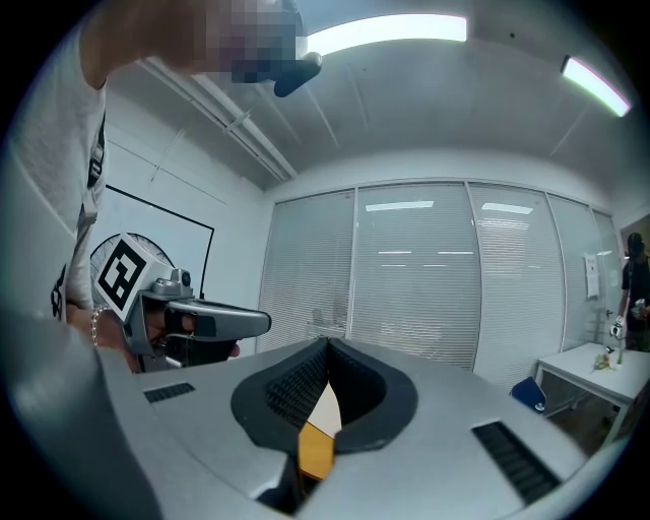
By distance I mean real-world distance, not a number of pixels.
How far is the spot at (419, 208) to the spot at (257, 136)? 1.91 metres.
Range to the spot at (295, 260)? 1.77 metres.
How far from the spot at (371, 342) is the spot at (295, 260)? 1.19 metres.
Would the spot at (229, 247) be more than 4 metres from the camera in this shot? Nope.
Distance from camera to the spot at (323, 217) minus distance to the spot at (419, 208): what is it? 0.41 metres.
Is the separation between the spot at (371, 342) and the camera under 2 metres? Yep.
